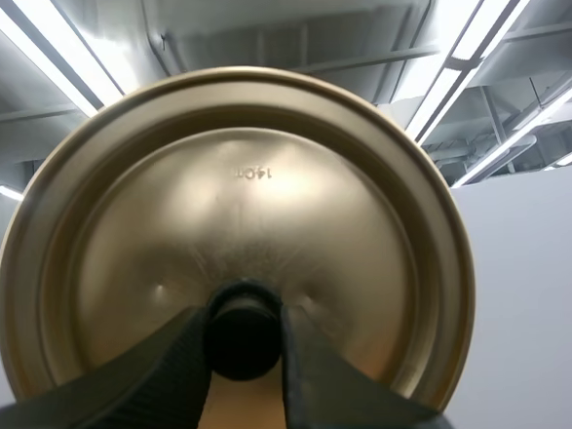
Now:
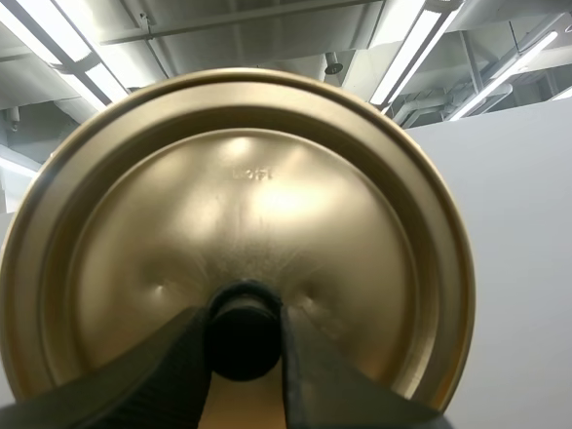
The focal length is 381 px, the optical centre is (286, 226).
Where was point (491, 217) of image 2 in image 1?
[521, 278]
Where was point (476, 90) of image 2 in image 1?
[499, 141]
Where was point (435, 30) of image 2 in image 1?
[455, 86]
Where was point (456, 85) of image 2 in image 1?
[478, 136]
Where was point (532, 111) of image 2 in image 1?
[557, 172]
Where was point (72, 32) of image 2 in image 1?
[115, 91]
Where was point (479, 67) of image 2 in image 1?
[501, 119]
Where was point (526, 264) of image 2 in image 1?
[561, 327]
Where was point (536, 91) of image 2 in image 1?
[561, 142]
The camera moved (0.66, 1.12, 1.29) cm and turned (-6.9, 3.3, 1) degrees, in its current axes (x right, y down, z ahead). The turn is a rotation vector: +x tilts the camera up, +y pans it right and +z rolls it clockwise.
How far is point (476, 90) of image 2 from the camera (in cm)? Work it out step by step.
In image 1: (499, 141)
Lens distortion: small
Corrected for the turn = (499, 141) rotated by (6.9, -3.3, -1) degrees = (476, 91)
Parallax in y = 91 − 90 = 1 px, too small to triangulate
Depth ≈ 289.6 cm
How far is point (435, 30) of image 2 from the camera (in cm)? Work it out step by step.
In image 1: (455, 86)
Lens distortion: small
Corrected for the turn = (455, 86) rotated by (6.9, -3.3, -1) degrees = (435, 33)
Parallax in y = 33 − 30 = 3 px, too small to triangulate
Depth ≈ 176.9 cm
